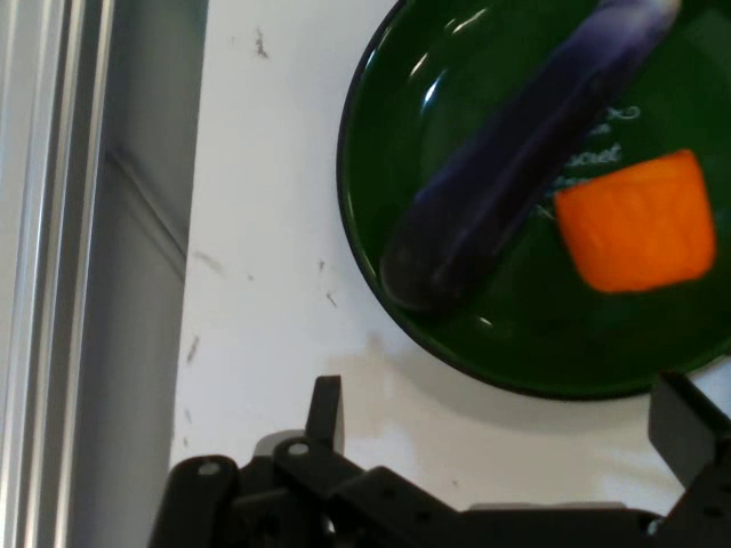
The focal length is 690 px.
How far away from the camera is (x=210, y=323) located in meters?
0.412

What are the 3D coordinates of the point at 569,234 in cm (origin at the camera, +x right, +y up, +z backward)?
(8.8, 1.7, -30.0)

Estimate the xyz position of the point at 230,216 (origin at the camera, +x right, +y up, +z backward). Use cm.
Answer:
(-8.1, 3.4, -41.0)

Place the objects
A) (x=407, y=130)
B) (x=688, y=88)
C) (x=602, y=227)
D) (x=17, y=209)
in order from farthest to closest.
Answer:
(x=17, y=209), (x=407, y=130), (x=688, y=88), (x=602, y=227)

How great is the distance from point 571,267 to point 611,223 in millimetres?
60

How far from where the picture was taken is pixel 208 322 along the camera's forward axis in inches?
16.24

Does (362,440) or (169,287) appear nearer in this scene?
(362,440)

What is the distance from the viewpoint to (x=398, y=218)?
1.196 ft

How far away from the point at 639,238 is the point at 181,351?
0.881ft

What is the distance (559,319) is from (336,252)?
0.125 meters

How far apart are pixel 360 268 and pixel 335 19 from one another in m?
0.147

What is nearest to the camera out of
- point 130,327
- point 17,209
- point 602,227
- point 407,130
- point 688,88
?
point 602,227

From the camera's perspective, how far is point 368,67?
0.354m

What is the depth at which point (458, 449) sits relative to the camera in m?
0.357

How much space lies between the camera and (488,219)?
31.6 centimetres

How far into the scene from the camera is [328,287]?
1.269 feet

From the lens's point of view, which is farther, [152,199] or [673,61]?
[152,199]

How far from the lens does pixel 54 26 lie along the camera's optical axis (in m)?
0.481

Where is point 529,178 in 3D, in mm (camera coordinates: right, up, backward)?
(75, 44, -318)

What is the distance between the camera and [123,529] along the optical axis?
25.70 inches

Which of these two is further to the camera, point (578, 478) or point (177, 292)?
point (177, 292)

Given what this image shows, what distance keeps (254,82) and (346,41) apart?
0.061 meters
